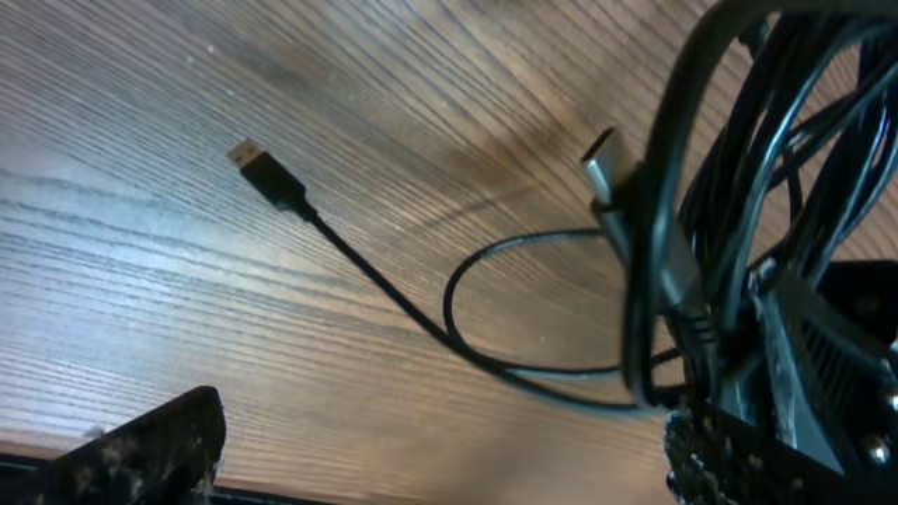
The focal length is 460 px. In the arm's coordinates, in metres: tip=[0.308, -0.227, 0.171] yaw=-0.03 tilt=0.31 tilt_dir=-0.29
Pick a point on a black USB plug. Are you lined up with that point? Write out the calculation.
Black USB plug: at (267, 174)
Going straight down, the gripper lands at: (349, 150)
Error right in the image ~ -0.043 m
Error up in the image ~ -0.009 m
Image right, in the arm's axes = (cos(yaw), sin(yaw)) = (cos(-0.03), sin(-0.03)) = (1.000, -0.030)
Image up, in the arm's axes = (-sin(yaw), cos(yaw)) = (0.030, 1.000)
Move = error right * image right + error up * image up = -0.043 * (1.000, -0.030) + (-0.009) * (0.030, 1.000) = (-0.043, -0.008) m
New position = tip + move = (0.308, -0.227) + (-0.043, -0.008) = (0.265, -0.235) m
Length of the move = sqrt((-0.043)**2 + (-0.008)**2) = 0.044 m
Lined up (within 0.02 m)? 0.044 >= 0.02, so no
